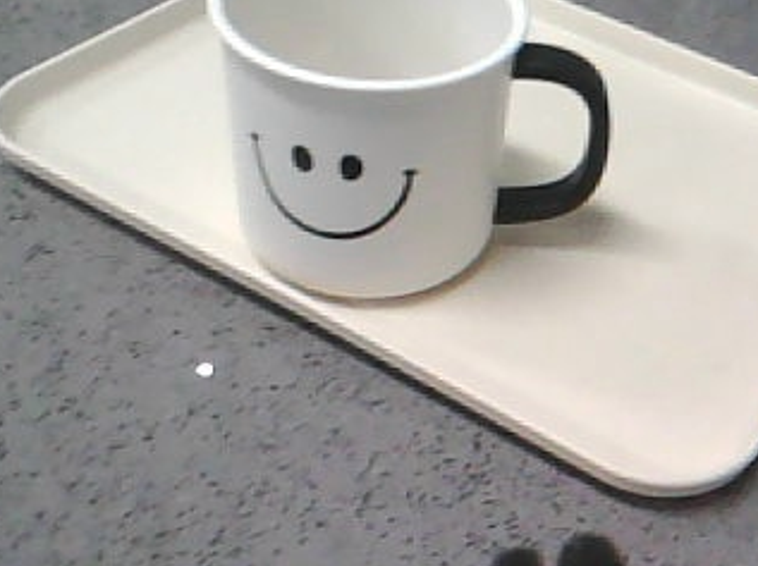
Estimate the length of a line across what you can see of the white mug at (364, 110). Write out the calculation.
True span ≈ 11.3 cm
Edge pixels: (232, 131), (598, 75)
Span in pixels = √((598 - 232)² + (131 - 75)²) = 370 px
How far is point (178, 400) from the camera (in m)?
0.35
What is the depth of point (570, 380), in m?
0.37
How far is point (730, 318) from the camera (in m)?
0.40
